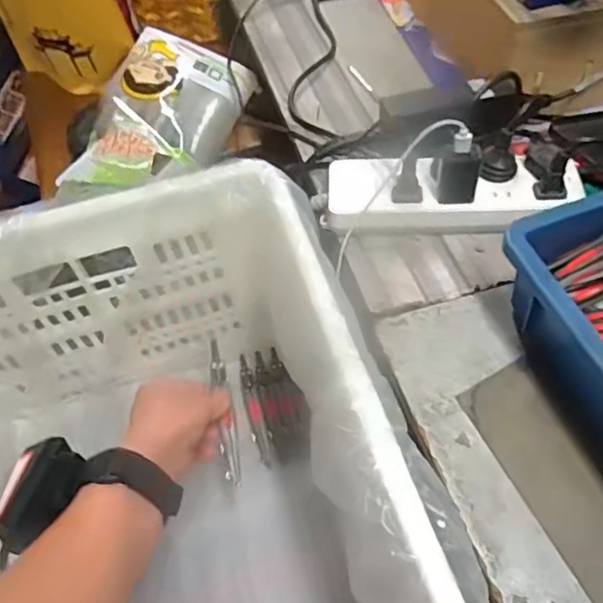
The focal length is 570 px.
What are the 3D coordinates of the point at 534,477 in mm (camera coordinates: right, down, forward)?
(162, 122, 368)

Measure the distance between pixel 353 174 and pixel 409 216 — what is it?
0.243 feet

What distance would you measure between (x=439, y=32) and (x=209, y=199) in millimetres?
470

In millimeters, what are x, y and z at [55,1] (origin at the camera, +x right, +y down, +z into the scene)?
(-307, -370, 846)

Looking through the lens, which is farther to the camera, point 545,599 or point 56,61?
point 56,61

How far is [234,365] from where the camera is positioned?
0.595 m

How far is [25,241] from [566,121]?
0.513m

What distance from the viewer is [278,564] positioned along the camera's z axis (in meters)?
0.459

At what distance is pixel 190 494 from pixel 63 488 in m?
0.174

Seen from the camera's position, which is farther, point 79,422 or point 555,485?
point 79,422

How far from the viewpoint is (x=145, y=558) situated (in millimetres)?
328

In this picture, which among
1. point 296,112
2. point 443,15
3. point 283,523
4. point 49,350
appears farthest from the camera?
point 443,15

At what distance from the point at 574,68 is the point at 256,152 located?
1.348 feet

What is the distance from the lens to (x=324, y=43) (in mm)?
774

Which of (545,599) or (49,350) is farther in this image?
(49,350)

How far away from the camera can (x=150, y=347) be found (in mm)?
573

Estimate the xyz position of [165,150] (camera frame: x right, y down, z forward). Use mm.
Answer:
(-154, -167, 728)

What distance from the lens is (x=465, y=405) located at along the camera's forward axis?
0.414 meters

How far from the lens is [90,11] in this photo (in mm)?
858

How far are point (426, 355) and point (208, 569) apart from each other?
0.255 meters

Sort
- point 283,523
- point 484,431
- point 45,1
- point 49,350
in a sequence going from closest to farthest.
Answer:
point 484,431 < point 283,523 < point 49,350 < point 45,1

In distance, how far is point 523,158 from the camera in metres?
0.531

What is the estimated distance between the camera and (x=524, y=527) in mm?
349
